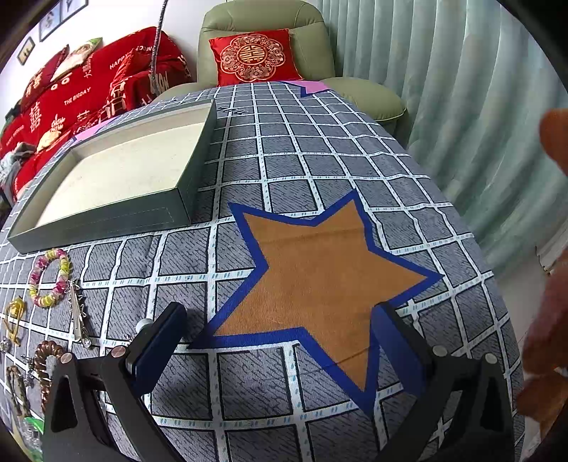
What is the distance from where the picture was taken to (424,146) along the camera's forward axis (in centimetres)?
60.6

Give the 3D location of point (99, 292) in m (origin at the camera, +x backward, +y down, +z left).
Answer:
(-0.117, 0.036, 0.130)

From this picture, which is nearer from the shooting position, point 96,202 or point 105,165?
point 96,202

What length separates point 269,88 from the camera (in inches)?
15.49

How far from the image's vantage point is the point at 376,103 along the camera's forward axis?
2.001 ft

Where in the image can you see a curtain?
[462, 107]

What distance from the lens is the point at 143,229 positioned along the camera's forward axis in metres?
0.14

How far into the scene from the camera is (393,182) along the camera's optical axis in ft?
0.62

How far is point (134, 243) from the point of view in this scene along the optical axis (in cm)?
14.1

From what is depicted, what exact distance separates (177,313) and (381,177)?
0.678ft

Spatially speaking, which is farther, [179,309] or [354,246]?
[354,246]

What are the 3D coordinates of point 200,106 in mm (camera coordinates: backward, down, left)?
(-251, -193, 110)

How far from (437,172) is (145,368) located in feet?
2.72

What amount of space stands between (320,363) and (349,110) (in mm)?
362

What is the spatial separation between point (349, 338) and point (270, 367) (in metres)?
0.04

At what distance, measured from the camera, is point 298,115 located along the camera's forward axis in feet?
0.94

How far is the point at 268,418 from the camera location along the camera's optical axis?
81 millimetres

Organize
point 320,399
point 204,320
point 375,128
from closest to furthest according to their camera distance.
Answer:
point 320,399
point 204,320
point 375,128

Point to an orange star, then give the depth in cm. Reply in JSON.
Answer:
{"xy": [320, 277], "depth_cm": 12.8}
